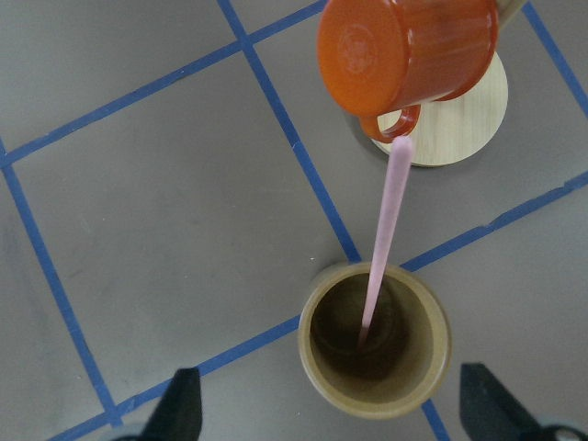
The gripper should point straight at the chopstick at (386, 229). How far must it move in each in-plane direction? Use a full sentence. Along its own axes, the gripper should go toward the chopstick at (386, 229) by 2.8 cm right and 5.0 cm up.
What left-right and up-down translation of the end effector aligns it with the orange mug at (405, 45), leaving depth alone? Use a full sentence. The planar move that aligns the end effector with the orange mug at (405, 45) is 3.8 cm right and 13.3 cm up.
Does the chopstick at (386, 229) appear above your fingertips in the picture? Yes.
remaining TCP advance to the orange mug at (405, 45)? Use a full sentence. Ignoring sideways offset, the orange mug at (405, 45) is ahead of the fingertips along the gripper's pointing direction by 5.1 cm.
